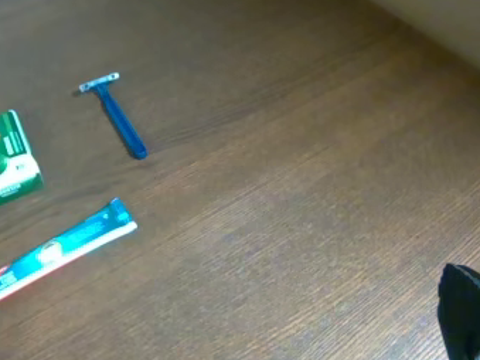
The approach-axis offset between the TCP and the green packet is twenty-eight centimetres.
From the fingertips, the distance to the toothpaste tube at [109, 224] comes to thirty centimetres.
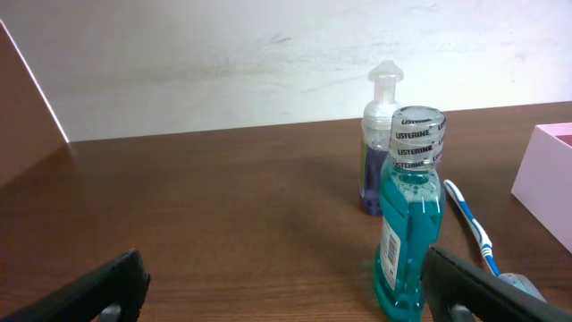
The approach-axis offset between the TCP and the bottle at [412, 191] is nine centimetres.
From the fingertips, the distance to the blue toothbrush at [481, 237] comes to twenty-nine centimetres.
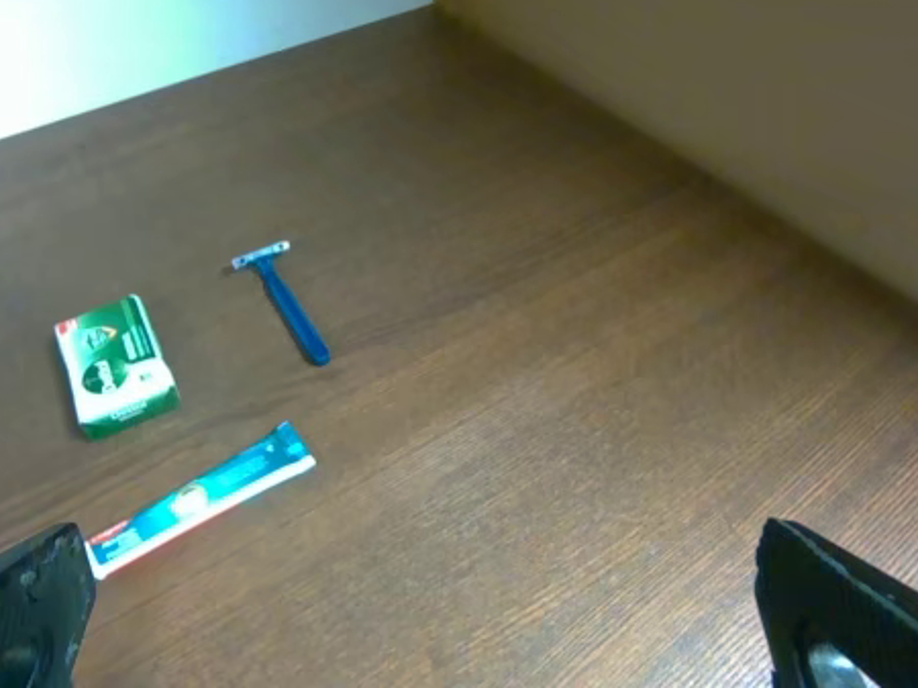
The approach-axis offset between the TCP and the toothpaste tube at [278, 460] is twenty-four centimetres.
From the fingertips, the distance to the green packet at [119, 374] comes to thirty-five centimetres.
